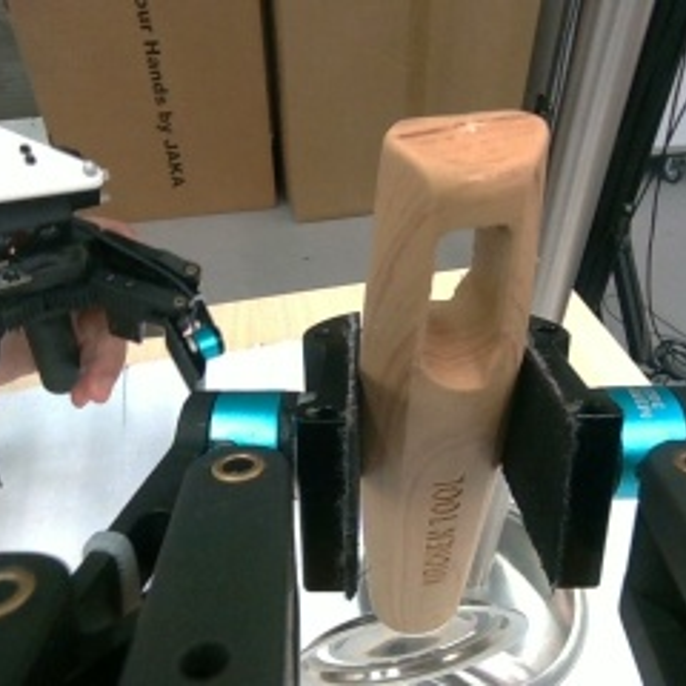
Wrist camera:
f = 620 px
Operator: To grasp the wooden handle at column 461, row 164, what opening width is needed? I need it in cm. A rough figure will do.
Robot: 2 cm.
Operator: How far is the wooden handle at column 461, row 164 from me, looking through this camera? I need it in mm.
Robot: 71 mm.
